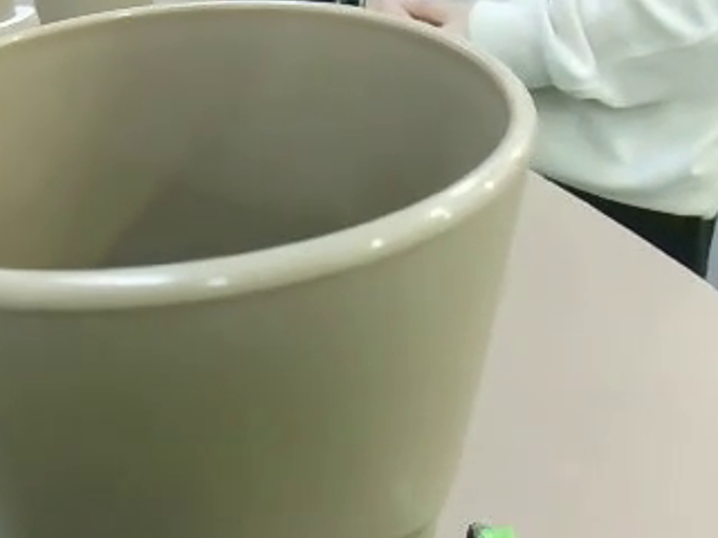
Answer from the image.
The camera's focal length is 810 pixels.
Can you tell me whether the surface at (707, 16) or the surface at (1, 355) is closer to the camera? The surface at (1, 355).
how far away is the surface at (39, 483) from the camera in this shot
Give it in mm. No need to be exact. 67 mm from the camera.
What distance separates the surface at (39, 483) from the surface at (407, 498) (mm)? No need to be exact. I get 39 mm.
